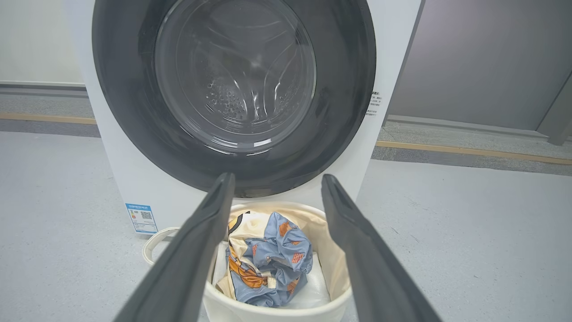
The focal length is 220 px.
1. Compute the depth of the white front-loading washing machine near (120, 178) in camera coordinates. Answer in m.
The camera is 0.526 metres from the white front-loading washing machine near (120, 178).
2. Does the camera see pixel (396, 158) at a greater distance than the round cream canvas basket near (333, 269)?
yes
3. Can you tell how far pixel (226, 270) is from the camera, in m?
Around 0.441 metres.
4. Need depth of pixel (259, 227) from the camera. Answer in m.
Its depth is about 0.449 metres.
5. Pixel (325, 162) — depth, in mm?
453 millimetres from the camera.
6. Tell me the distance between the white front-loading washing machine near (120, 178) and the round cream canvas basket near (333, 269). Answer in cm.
54.0 centimetres or so.
